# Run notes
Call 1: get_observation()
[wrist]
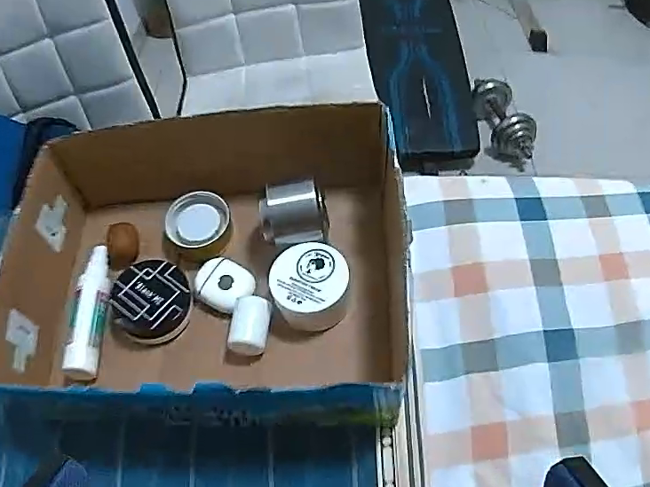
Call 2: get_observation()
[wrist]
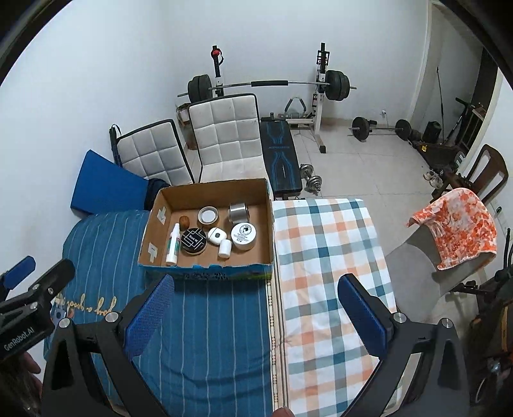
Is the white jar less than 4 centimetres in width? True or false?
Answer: False
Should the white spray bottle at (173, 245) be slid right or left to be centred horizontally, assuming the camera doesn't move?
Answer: Right
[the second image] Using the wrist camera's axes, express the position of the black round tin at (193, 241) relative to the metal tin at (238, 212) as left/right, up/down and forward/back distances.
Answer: 12.5 centimetres left, 7.7 centimetres down, 0.0 centimetres back
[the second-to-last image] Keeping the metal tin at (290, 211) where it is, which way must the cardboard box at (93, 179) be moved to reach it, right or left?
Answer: Right
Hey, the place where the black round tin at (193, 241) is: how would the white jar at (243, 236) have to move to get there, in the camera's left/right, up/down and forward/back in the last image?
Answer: 13.9 centimetres left, 1.5 centimetres down, 1.5 centimetres forward
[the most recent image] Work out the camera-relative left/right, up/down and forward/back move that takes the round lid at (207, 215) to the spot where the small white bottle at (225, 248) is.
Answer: 6.1 centimetres right, 8.7 centimetres down, 6.6 centimetres back
